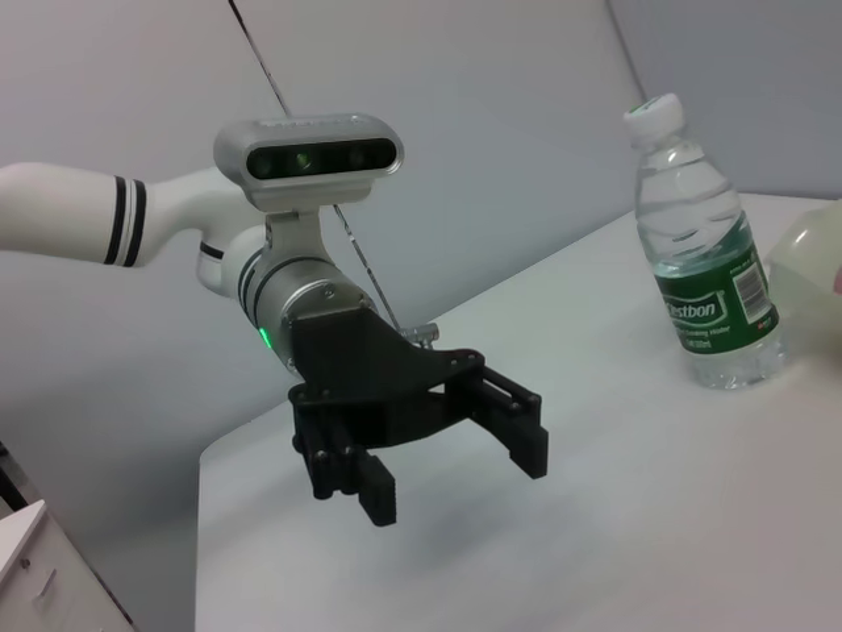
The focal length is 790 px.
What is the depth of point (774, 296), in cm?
50.0
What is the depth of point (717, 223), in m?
0.454
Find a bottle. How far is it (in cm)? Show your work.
Pixel: (693, 231)
Endpoints: (651, 100), (745, 384)
Size in the image = √((745 − 651)² + (384 − 100)²) = 299 px
Actual size ≈ 18.1 cm
Depth = focal length × actual size ÷ size in the image = 790 × 18.1 ÷ 299 = 47.8 cm
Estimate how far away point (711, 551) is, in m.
0.384
